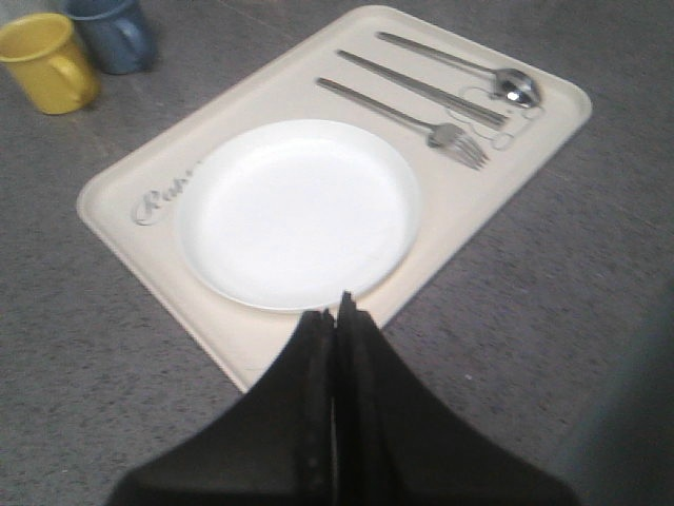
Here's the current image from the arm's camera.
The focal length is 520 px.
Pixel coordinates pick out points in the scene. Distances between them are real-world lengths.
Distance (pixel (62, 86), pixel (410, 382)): 509 millimeters
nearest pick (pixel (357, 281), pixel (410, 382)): Pixel (410, 382)
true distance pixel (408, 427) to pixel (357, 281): 288 millimeters
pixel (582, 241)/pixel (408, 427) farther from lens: Pixel (582, 241)
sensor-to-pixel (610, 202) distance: 387 millimeters
